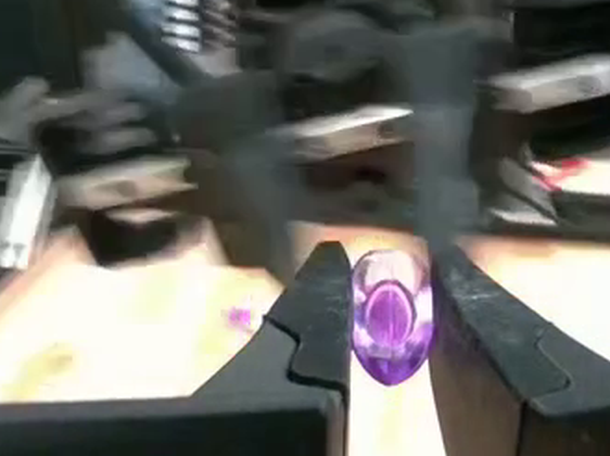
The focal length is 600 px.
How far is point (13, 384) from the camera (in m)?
0.380
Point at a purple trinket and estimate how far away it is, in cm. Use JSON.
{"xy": [388, 282], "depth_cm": 9.3}
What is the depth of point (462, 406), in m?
0.079
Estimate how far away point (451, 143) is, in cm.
16.4
